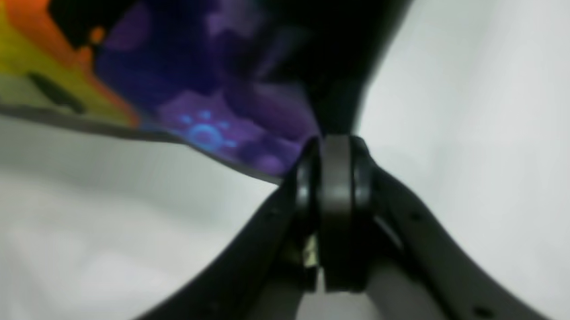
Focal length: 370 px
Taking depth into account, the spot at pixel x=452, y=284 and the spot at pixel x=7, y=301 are 0.214m apart.
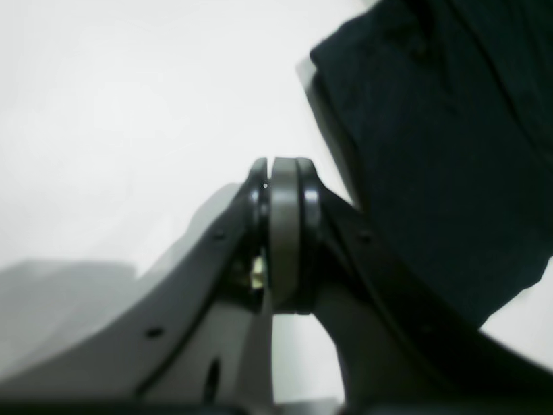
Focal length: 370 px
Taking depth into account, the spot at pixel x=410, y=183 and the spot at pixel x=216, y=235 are 0.136m apart.
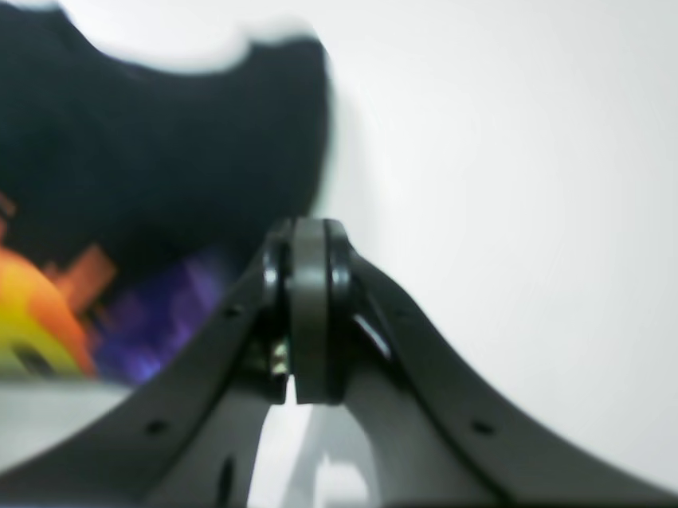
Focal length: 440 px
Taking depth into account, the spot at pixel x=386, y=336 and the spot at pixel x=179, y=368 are 0.036m apart.
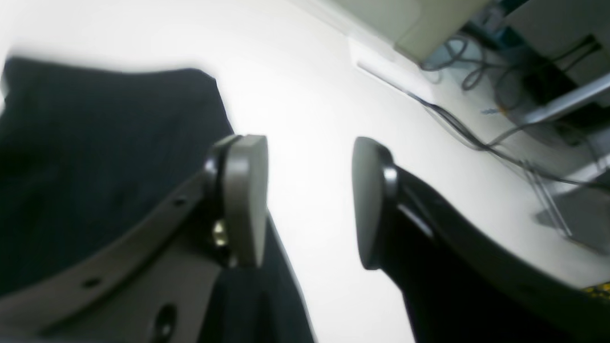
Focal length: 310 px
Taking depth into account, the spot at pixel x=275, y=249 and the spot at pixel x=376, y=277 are 0.130m apart.
